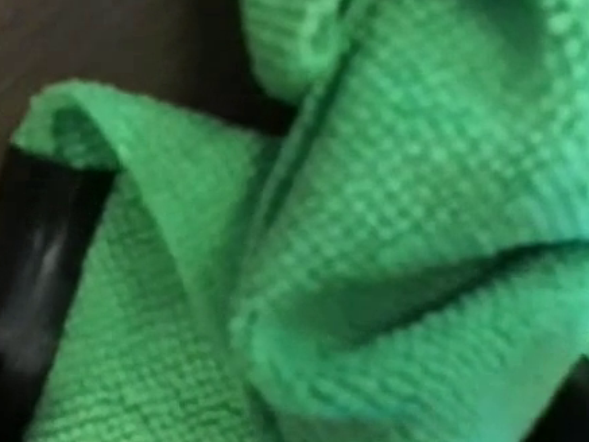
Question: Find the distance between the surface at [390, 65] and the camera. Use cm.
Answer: About 12.2 cm

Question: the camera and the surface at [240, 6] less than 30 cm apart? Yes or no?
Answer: Yes

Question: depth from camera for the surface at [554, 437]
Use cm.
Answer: About 15.8 cm

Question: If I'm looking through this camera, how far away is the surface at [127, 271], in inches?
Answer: About 5.5 in

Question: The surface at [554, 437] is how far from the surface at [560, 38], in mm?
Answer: About 65 mm

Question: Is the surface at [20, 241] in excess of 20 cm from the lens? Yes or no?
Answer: No

